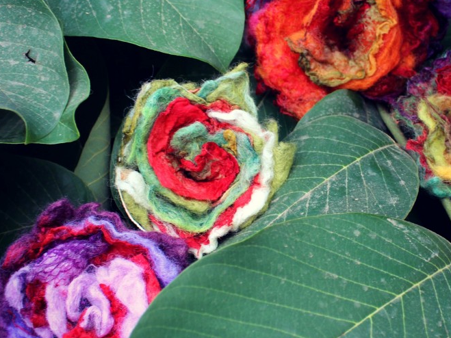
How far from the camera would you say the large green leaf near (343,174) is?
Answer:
37.0 centimeters
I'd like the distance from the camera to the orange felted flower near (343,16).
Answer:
39.9 centimeters
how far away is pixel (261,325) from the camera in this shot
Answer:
30.7 centimeters
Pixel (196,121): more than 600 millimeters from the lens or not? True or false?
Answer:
false
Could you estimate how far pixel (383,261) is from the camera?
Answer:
33.2 centimeters
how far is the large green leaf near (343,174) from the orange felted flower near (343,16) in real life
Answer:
7.9 centimeters
